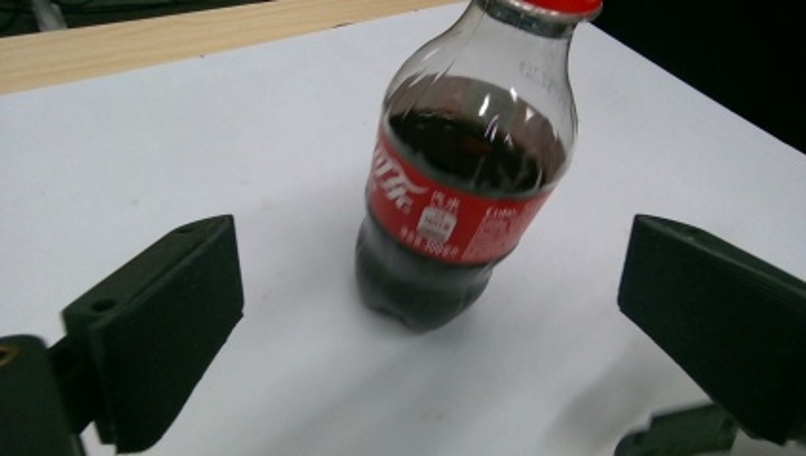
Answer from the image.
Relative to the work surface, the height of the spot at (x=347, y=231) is 0 in.
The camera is 7 in above the work surface.
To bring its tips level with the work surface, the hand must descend 3 in.
